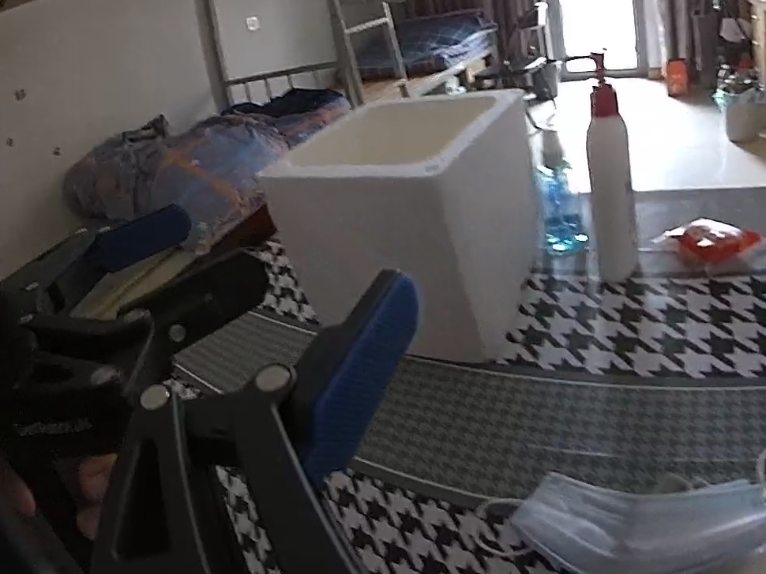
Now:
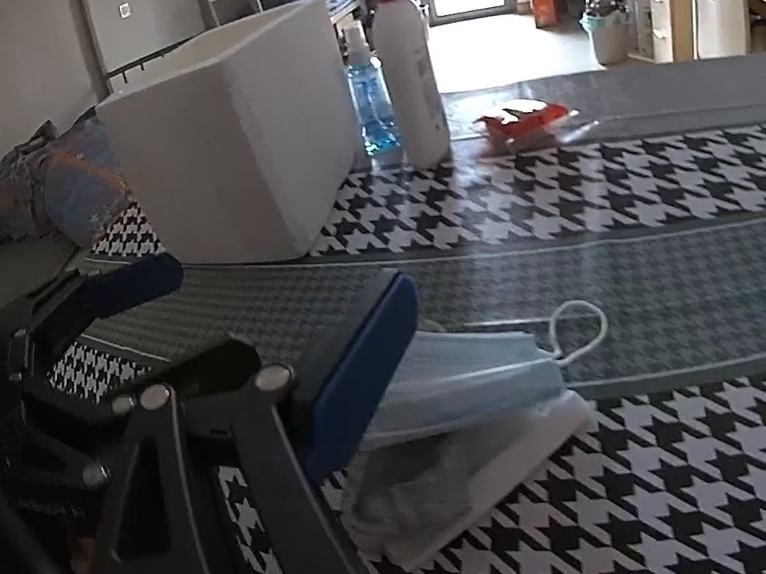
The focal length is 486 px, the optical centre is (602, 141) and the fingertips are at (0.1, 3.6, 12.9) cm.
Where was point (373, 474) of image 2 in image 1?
out of view
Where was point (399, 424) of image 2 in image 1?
[657, 571]
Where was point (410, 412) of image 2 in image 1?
[668, 561]
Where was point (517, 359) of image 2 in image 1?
[752, 510]
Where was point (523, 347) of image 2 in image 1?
[752, 496]
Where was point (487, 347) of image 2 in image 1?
[727, 499]
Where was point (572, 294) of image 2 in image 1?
out of view
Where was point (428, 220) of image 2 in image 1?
[625, 342]
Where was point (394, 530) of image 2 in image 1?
out of view
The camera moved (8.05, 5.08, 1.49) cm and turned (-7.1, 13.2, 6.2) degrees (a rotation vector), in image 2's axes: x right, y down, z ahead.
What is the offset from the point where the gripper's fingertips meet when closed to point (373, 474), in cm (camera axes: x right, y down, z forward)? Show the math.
Match in image 1: out of view, so can't triangulate
Depth by eye ≈ 13.6 cm
Right of the camera ≈ -8.7 cm
Down from the camera ≈ 12.6 cm
Offset = (right, down, depth) - fingertips = (-8.7, 12.6, 13.6) - (0.1, 3.6, 12.9) = (-8.8, 9.0, 0.7) cm
Would closing now pinch that exact spot? no
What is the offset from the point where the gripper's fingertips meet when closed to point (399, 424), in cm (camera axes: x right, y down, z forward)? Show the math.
Match in image 1: (657, 571)
Lens distortion: too large to triangulate
Depth by eye ≈ 14.2 cm
Right of the camera ≈ -7.3 cm
Down from the camera ≈ 10.2 cm
Offset = (right, down, depth) - fingertips = (-7.3, 10.2, 14.2) - (0.1, 3.6, 12.9) = (-7.4, 6.6, 1.3) cm
Would closing now pinch that exact spot? no
